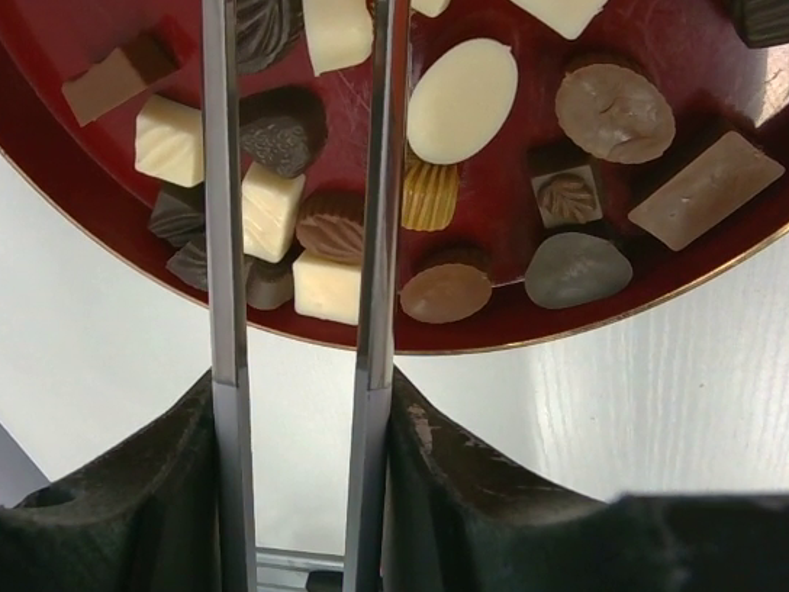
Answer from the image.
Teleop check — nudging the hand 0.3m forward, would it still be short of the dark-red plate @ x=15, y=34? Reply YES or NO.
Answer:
NO.
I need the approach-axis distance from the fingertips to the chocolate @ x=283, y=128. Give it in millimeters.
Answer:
I'd say 88mm.
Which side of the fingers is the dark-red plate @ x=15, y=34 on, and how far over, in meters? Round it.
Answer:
It comes to 0.11m to the left.
